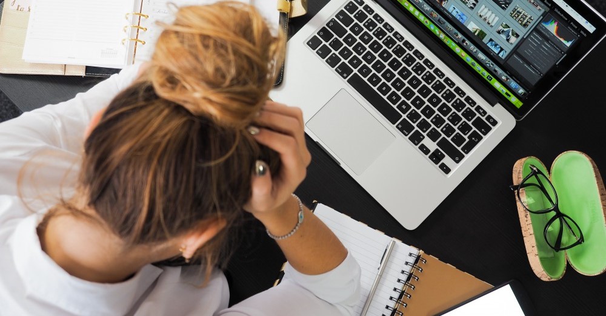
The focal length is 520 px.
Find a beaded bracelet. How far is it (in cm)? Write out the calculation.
Pixel: (296, 226)
Edge pixels: (278, 240), (302, 203)
Size in the image = sqrt((302 - 278)**2 + (240 - 203)**2) = 44 px
True size ~ 5.3 cm
Depth = focal length * true size / size in the image = 520 * 5.3 / 44 = 62.6 cm
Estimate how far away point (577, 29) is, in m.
0.614
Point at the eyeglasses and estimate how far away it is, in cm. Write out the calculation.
Pixel: (545, 204)
Edge pixels: (526, 176), (572, 247)
Size in the image = sqrt((572 - 526)**2 + (247 - 176)**2) = 85 px
True size ~ 11.7 cm
Depth = focal length * true size / size in the image = 520 * 11.7 / 85 = 71.6 cm
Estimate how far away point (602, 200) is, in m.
0.683
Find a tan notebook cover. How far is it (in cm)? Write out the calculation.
Pixel: (437, 287)
Edge pixels: (402, 295), (492, 286)
Size in the image = sqrt((492 - 402)**2 + (295 - 286)**2) = 90 px
True size ~ 12.2 cm
Depth = focal length * true size / size in the image = 520 * 12.2 / 90 = 70.5 cm
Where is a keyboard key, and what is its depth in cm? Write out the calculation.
Pixel: (374, 98)
Edge pixels: (351, 77), (398, 120)
Size in the image = sqrt((398 - 351)**2 + (120 - 77)**2) = 64 px
True size ~ 9.2 cm
Depth = focal length * true size / size in the image = 520 * 9.2 / 64 = 74.8 cm
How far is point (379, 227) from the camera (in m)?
0.735
